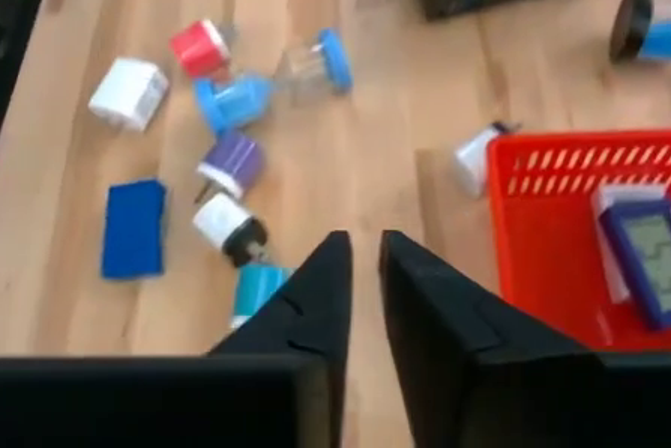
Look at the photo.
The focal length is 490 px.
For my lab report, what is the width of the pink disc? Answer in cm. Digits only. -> 3.7
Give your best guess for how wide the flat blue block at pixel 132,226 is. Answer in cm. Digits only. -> 3.6
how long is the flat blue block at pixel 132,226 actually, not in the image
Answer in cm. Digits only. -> 6.3
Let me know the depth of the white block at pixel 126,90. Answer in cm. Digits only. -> 34.5
